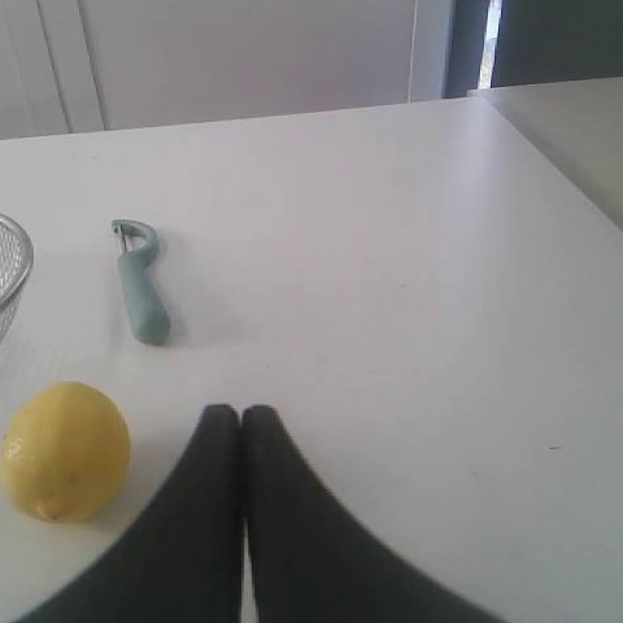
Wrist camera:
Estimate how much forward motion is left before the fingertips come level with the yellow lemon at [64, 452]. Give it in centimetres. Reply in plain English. 13.2 cm more.
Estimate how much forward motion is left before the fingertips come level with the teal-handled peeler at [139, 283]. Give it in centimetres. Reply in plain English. 31.2 cm more.
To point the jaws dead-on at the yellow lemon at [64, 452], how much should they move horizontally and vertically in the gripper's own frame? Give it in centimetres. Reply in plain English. In the gripper's own frame, pointing the fingers straight at the yellow lemon at [64, 452] calls for a shift of 7.1 cm to the left and 9.1 cm down.
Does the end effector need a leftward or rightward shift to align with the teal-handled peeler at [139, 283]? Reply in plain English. It's left for the teal-handled peeler at [139, 283].
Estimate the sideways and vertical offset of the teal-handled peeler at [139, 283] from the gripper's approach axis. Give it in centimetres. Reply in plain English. You'd move 6.1 cm to the left and 8.1 cm down.
